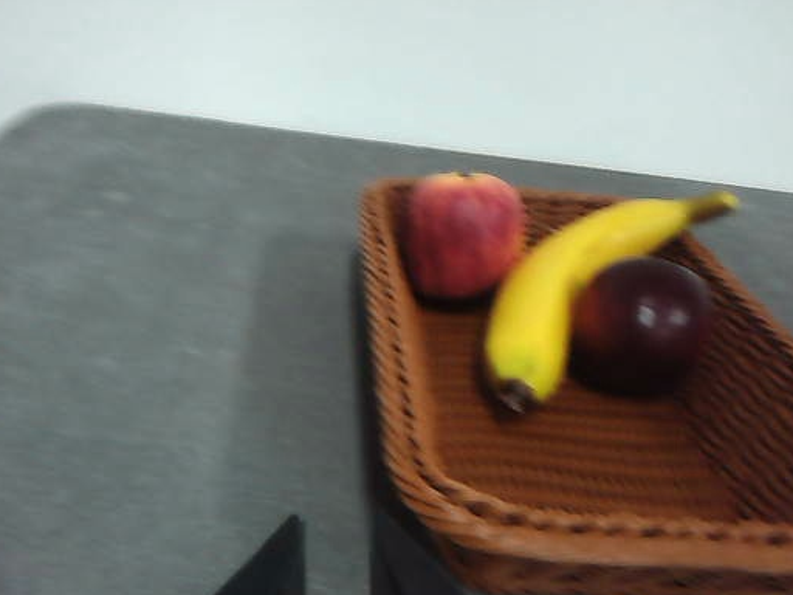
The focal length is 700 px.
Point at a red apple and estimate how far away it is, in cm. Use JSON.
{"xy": [463, 230], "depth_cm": 37.5}
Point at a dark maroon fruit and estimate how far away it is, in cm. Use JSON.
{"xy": [638, 323], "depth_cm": 32.9}
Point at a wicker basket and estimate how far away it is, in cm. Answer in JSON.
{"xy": [576, 527], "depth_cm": 20.6}
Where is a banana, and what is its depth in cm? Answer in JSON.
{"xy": [559, 279], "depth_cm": 36.7}
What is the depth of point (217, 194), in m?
0.545
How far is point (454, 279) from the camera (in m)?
0.387
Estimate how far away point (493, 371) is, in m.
0.320
